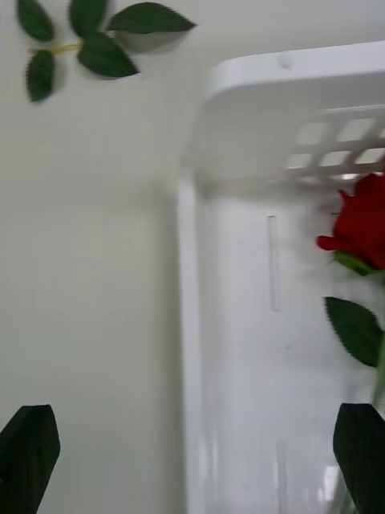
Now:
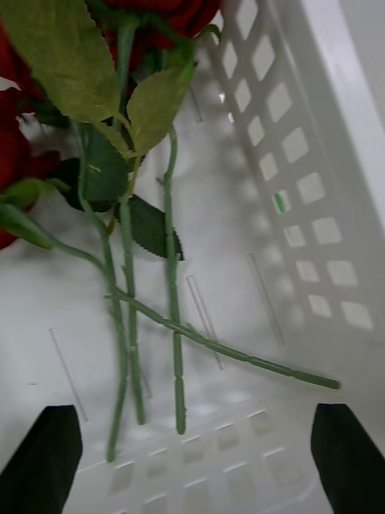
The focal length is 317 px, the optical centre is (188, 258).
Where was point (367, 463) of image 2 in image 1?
on the gripper
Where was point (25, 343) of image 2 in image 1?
[251, 448]
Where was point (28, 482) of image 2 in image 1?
on the gripper
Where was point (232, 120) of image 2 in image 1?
out of view
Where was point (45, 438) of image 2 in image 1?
on the gripper
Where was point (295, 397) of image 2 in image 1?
out of view
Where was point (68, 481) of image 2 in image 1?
on the gripper
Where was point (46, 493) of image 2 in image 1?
on the gripper
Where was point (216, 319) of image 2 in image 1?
out of view
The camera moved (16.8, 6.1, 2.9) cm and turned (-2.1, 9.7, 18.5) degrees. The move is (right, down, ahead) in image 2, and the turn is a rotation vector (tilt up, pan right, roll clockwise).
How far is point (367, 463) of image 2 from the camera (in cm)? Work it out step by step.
Same point in image 1: it moves with the camera, so can't triangulate
Depth by eye ≈ 7.8 cm
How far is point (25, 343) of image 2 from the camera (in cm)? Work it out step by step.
Same point in image 1: (251, 448)
Lens distortion: small
With the camera's turn undone = (251, 448) rotated by (2.1, -9.7, -18.5) degrees = (249, 407)
Disparity in x = 249 - 25 = 224 px
Pixels from centre = 249 - 188 = 61 px
Depth = (focal length · move right - pixels from centre · move ahead) / disparity = (317 · 16.8 - 61 · 2.9) / 224 = (5325.6 - 176.9) / 224 = 5148.7 / 224 = 23.0 cm
